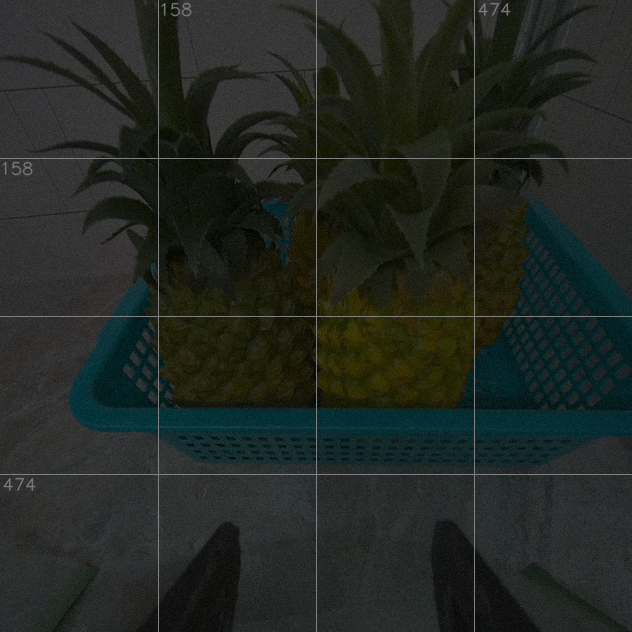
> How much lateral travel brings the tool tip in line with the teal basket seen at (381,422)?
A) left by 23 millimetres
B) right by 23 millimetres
B
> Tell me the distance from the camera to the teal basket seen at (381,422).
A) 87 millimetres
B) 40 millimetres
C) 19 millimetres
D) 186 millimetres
D
